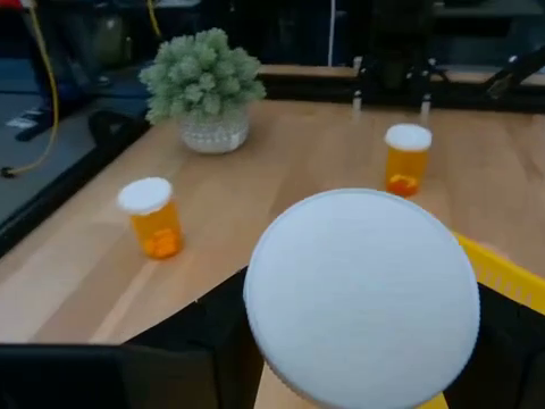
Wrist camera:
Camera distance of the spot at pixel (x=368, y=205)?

7 cm

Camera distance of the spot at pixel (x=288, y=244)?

7 cm

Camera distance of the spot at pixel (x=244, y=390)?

8 cm

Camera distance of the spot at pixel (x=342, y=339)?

6 cm

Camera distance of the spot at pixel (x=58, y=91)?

271 cm

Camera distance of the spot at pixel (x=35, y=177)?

206 cm

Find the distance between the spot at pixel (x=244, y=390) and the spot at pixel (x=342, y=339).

3 cm

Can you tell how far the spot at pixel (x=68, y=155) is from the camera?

223 cm

